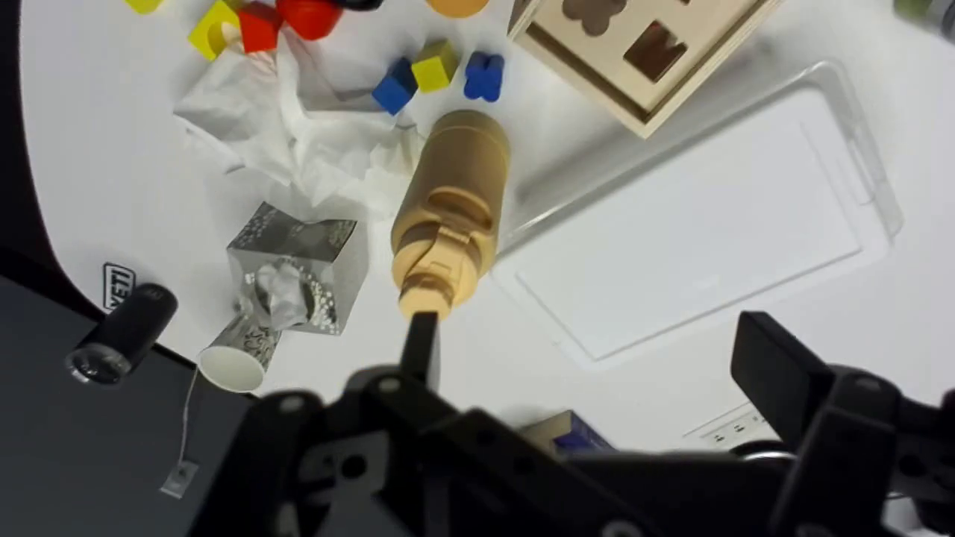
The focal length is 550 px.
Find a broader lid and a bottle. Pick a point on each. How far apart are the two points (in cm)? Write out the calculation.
Broader lid: at (464, 271), depth ≈ 42.6 cm
Bottle: at (456, 179), depth ≈ 46.2 cm
Difference in the image plane ≈ 7.8 cm
Depth difference = 46.2 − 42.6 = 3.6 cm
Distance = √(difference in the image plane² + depth difference²) = √(7.8² + 3.6²) = 8.6 cm
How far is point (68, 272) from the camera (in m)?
0.78
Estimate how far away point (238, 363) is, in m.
0.70
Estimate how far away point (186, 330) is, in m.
0.83
